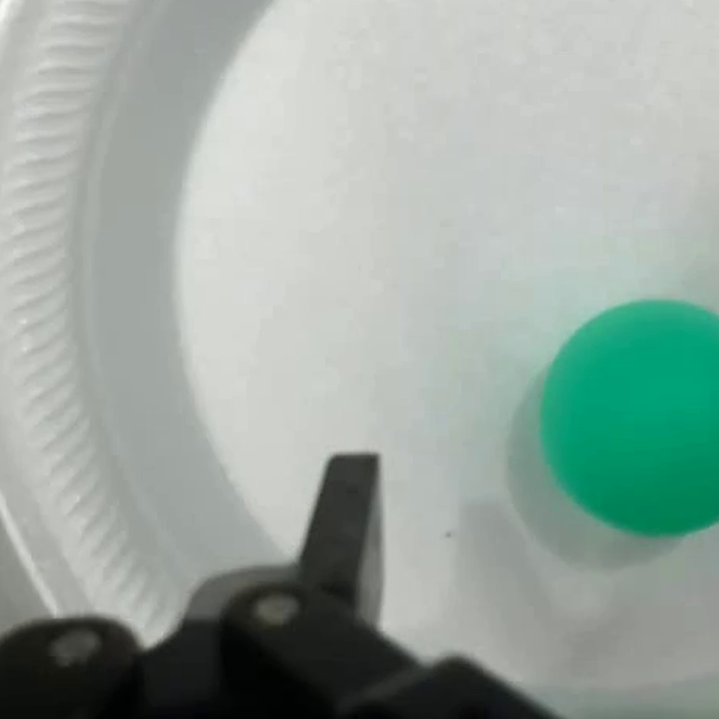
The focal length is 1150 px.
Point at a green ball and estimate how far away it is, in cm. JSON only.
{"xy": [656, 391], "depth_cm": 18.1}
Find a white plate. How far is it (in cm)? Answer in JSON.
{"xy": [476, 57], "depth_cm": 21.0}
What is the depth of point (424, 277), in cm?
21.3
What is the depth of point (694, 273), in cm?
21.2
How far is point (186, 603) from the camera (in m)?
0.205
